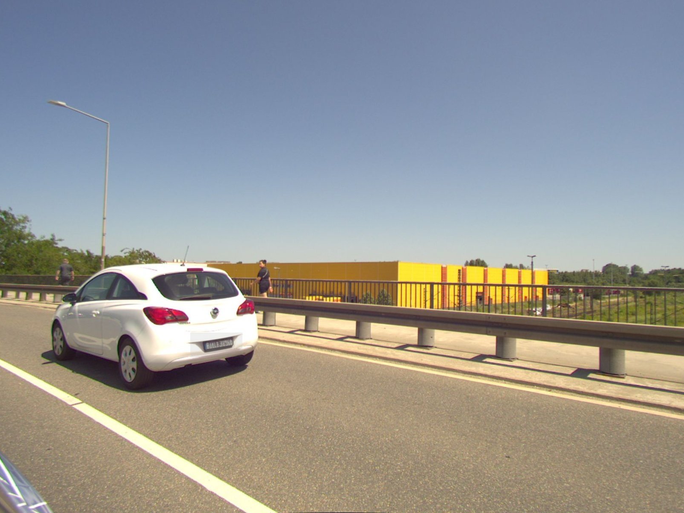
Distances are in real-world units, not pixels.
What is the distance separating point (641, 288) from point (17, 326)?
537 inches

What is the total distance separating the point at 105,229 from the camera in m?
20.9

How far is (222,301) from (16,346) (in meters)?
5.98

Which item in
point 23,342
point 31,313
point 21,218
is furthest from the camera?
point 21,218

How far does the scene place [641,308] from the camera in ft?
24.1

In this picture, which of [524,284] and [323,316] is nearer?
[323,316]

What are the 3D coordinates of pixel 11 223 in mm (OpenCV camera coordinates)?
(-32821, -3160, 42268)

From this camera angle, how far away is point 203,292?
4.69 meters

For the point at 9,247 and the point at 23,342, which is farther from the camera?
the point at 9,247

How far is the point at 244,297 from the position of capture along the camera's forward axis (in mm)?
4826

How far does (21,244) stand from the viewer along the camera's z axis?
42013 mm

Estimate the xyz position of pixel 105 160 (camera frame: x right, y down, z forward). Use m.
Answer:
(-11.61, -4.57, 20.93)

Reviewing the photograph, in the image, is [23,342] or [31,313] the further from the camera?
[31,313]

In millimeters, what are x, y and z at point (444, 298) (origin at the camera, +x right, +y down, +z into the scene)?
(2346, 921, 9733)

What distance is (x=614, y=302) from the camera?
299 inches

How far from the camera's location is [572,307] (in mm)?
8061

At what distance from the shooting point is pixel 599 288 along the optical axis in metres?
7.76

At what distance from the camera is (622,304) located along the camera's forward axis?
7517mm

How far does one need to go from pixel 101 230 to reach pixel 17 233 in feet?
107

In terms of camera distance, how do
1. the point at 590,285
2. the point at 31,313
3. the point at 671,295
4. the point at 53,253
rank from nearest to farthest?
the point at 671,295
the point at 590,285
the point at 31,313
the point at 53,253

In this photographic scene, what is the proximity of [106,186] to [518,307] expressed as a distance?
20.0 meters

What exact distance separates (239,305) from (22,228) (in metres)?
50.6

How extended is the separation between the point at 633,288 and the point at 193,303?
724 centimetres
